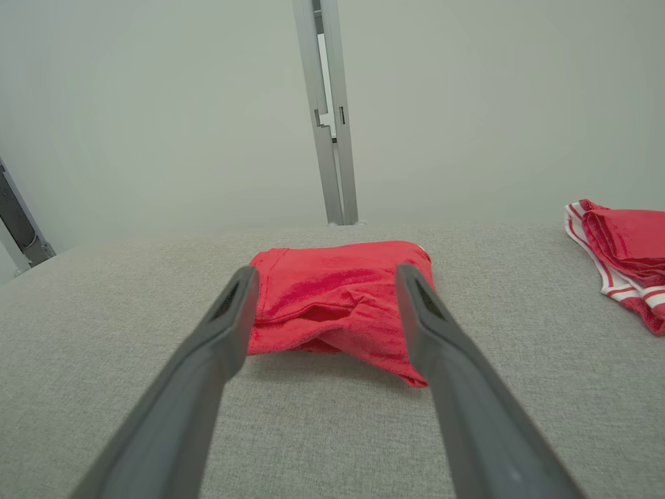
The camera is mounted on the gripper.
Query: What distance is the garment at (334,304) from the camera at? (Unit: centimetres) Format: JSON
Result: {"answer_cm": 24.3}
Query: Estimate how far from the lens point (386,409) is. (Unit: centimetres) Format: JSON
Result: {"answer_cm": 23.1}
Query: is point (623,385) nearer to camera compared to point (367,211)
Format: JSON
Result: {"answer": true}
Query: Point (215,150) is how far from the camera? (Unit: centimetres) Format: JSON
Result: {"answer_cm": 81.2}
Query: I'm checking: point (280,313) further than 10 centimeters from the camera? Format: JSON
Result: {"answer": true}
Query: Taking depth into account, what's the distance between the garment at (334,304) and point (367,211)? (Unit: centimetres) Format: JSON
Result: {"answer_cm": 59.2}
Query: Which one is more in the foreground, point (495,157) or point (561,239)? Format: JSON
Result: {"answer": "point (561,239)"}
